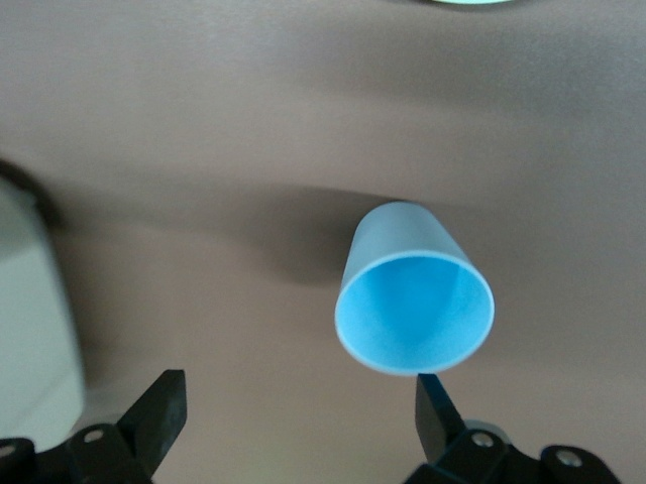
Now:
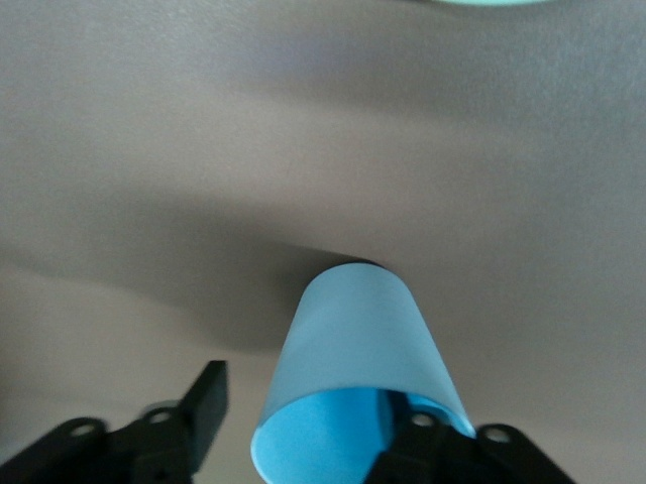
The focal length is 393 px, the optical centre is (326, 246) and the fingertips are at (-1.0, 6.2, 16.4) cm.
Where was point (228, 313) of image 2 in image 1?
[300, 251]
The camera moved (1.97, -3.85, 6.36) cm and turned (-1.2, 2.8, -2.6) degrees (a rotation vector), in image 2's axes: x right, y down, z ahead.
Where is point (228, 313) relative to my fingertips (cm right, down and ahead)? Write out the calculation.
Same point in image 1: (300, 251)
Lens distortion: small
Corrected for the turn = (300, 251) rotated by (1.2, -2.8, 2.6) degrees = (281, 241)
Parallax in y = 241 - 313 = -72 px
Pixels from centre = 241 - 246 = -5 px
Depth = (focal length * move down - pixels from centre * move ahead) / parallax = (393 * (-3.85) - (-5) * 6.36) / (-72) = (-1513.05 - (-31.8)) / (-72) = -1481.25 / (-72) = 20.6 cm
Right of the camera = (x - centre x) * depth / focal length = (228 - 326) * 20.6 / 393 = -5.1 cm
Down from the camera = (y - centre y) * depth / focal length = (313 - 246) * 20.6 / 393 = 3.5 cm
Offset = (right, down, depth) - fingertips = (-5.1, 3.5, 20.6) - (-1.0, 6.2, 16.4) = (-4.1, -2.7, 4.2) cm
Between the fingers? no
